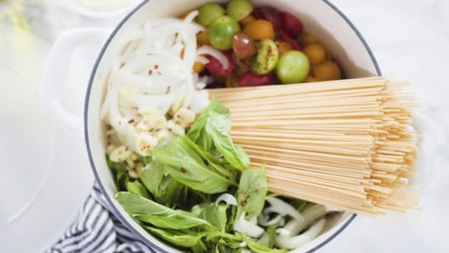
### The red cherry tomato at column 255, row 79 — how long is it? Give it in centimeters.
Approximately 3.6 centimeters.

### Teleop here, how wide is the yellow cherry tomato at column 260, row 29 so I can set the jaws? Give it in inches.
Approximately 0.8 inches.

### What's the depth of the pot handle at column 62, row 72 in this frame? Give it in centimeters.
Approximately 73.1 centimeters.

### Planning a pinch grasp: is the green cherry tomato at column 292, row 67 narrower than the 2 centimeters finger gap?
No.

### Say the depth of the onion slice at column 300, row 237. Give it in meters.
Approximately 0.746 meters.

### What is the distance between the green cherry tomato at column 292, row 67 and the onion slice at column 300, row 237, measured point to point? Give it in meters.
Approximately 0.166 meters.

